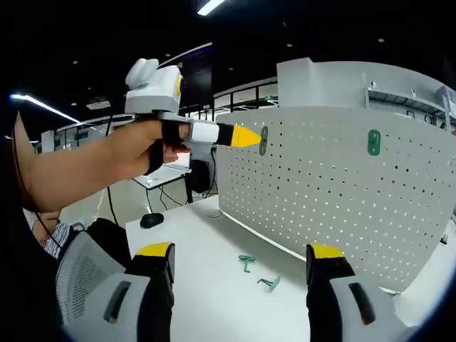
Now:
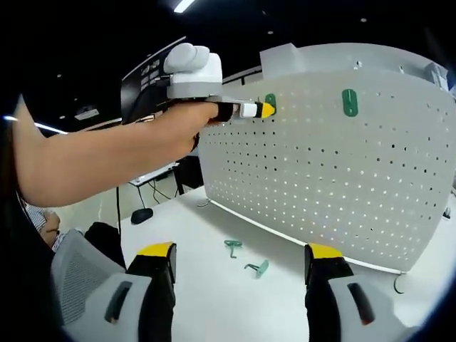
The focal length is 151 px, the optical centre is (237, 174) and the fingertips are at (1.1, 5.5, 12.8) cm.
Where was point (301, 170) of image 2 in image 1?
[310, 194]
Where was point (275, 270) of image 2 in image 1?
[287, 286]
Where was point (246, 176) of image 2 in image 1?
[257, 192]
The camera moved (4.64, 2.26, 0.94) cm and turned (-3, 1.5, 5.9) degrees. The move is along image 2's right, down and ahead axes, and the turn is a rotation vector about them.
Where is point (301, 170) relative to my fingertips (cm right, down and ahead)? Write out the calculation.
Same point in image 1: (310, 194)
Lens distortion: too large to triangulate
Depth ≈ 27.3 cm
Right of the camera ≈ 12.3 cm
Down from the camera ≈ -0.8 cm
Offset = (right, down, depth) − fingertips = (12.3, -0.8, 27.3) − (1.1, 5.5, 12.8) = (11.2, -6.3, 14.5) cm
Would the fingertips close on that exact spot? no
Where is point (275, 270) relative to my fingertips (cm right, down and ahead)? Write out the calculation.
Same point in image 1: (287, 286)
Lens distortion: too large to triangulate
Depth ≈ 26.1 cm
Right of the camera ≈ 8.0 cm
Down from the camera ≈ 19.9 cm
Offset = (right, down, depth) − fingertips = (8.0, 19.9, 26.1) − (1.1, 5.5, 12.8) = (6.9, 14.4, 13.3) cm
Would the fingertips close on that exact spot? no
